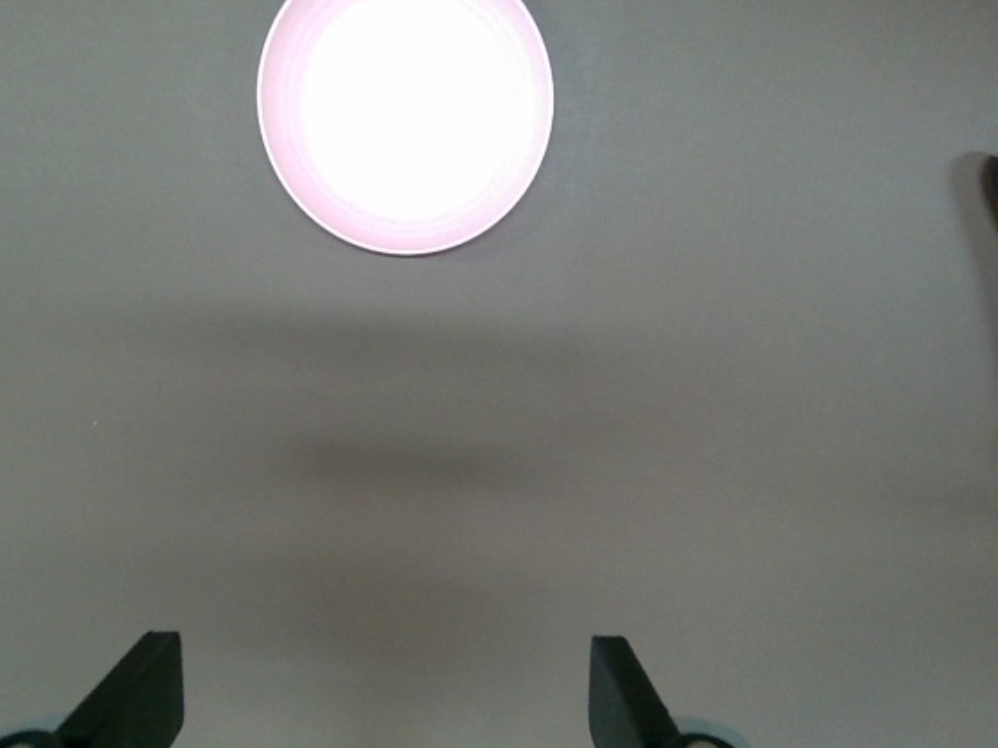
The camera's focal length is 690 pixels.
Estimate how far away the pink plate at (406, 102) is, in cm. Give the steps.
Real span ≈ 19.9 cm
Edges: (257, 104), (554, 104)
Span in the image = 554 − 257 = 297 px
Distance = focal length × real span / span in the image = 690 × 19.9 / 297 = 46.2 cm
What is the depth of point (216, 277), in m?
0.508
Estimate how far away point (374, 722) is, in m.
0.593
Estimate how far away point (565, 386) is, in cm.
53.0
